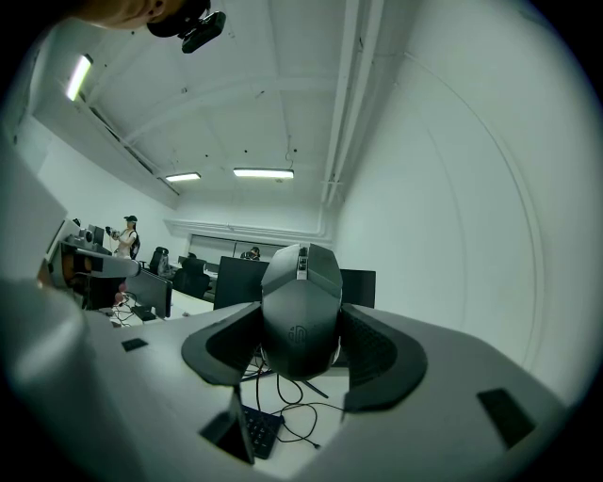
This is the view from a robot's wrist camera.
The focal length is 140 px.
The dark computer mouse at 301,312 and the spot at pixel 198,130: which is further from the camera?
The spot at pixel 198,130 sits farther back.
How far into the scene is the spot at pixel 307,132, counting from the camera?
The spot at pixel 307,132 sits about 7.0 feet away.
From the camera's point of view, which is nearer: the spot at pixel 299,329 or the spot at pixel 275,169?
It looks like the spot at pixel 299,329 is nearer.
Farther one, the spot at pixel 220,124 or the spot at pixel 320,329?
I think the spot at pixel 220,124.
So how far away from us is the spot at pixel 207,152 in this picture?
Roughly 8.9 feet.
